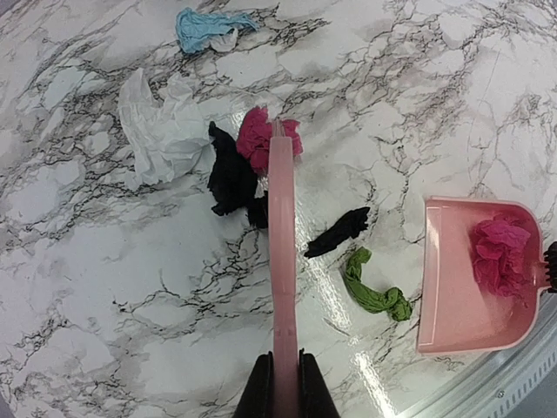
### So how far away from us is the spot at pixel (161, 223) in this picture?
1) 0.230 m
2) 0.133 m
1)

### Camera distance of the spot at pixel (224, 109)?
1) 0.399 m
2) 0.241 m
2)

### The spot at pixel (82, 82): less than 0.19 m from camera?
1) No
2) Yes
1)

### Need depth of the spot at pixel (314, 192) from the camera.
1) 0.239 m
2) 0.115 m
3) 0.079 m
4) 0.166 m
1)

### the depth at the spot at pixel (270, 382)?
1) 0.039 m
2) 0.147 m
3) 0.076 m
3)

